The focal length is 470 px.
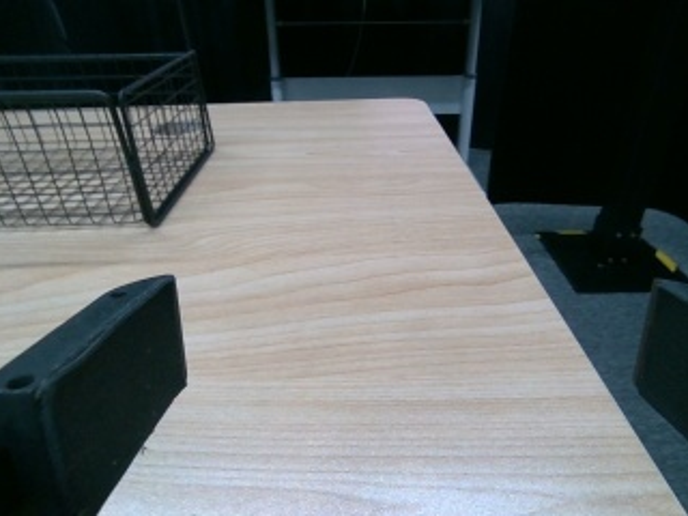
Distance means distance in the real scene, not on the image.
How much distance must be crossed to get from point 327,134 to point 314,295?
24.1 cm

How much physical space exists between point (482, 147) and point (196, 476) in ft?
6.704

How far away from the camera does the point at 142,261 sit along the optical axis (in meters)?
0.250

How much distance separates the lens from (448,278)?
22.8cm

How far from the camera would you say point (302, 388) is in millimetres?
173

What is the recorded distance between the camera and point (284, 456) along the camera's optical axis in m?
0.150

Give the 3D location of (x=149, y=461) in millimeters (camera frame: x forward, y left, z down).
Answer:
(150, 62, 65)

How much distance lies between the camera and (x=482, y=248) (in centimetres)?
25.0

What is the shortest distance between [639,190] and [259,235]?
1.205 meters

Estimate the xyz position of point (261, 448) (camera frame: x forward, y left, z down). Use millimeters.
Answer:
(152, 27, 62)

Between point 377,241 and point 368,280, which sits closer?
point 368,280

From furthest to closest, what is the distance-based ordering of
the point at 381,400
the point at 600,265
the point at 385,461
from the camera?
the point at 600,265 > the point at 381,400 > the point at 385,461

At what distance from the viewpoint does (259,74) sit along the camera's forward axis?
1853 millimetres

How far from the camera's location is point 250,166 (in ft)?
1.183

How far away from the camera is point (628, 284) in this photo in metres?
1.199

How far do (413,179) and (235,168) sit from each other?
136 millimetres

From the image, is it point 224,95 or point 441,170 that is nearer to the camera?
point 441,170

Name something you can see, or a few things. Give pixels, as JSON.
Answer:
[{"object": "black wire mesh basket", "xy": [48, 138]}]
